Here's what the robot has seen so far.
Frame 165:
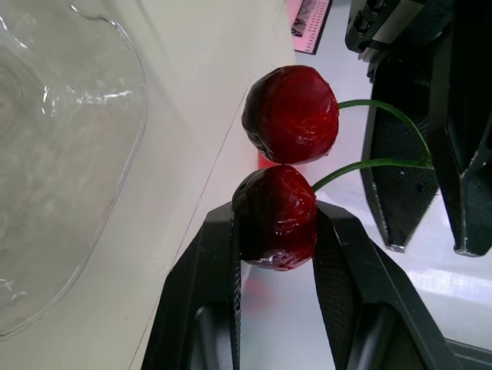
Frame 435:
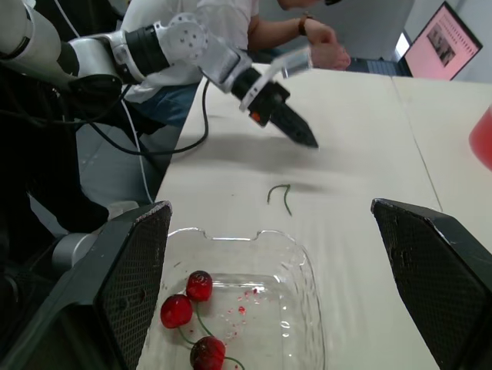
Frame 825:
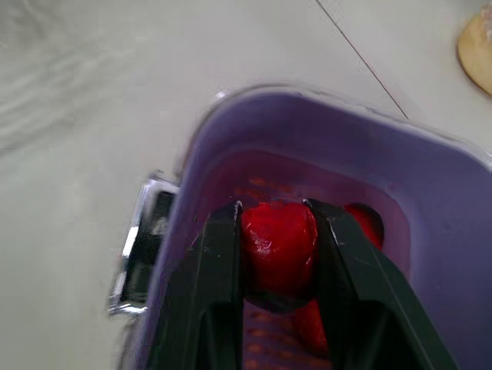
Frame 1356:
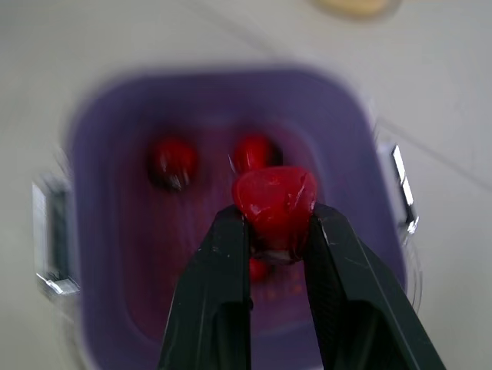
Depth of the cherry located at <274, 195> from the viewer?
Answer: 7.9 centimetres
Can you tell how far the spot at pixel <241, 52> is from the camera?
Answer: 24.9 centimetres
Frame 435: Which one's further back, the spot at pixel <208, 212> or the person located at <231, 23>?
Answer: The person located at <231, 23>
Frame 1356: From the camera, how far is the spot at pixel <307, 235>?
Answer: 8.2 centimetres
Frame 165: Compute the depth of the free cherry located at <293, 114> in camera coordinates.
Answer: 8.5 centimetres
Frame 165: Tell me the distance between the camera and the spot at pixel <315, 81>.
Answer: 8.6 centimetres
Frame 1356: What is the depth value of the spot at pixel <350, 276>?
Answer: 6.1 centimetres
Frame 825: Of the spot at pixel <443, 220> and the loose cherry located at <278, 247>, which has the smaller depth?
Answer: The loose cherry located at <278, 247>
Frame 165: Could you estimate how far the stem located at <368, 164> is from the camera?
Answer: 10.9 centimetres
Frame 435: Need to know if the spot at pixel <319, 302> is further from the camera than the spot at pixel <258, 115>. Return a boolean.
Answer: False
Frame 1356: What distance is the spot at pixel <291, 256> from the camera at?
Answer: 8.3 centimetres
